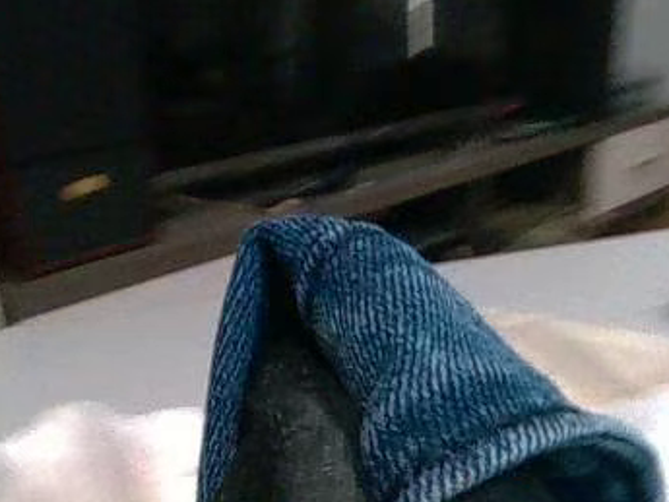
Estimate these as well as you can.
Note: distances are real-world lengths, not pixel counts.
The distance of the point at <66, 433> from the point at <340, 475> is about 32 centimetres.
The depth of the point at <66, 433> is 35 centimetres.
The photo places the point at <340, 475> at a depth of 6 centimetres.
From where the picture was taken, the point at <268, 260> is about 10 centimetres away.
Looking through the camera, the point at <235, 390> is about 9 centimetres away.
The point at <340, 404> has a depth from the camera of 7 centimetres.
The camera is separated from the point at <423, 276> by 8 centimetres.
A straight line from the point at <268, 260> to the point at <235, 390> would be 2 centimetres long.
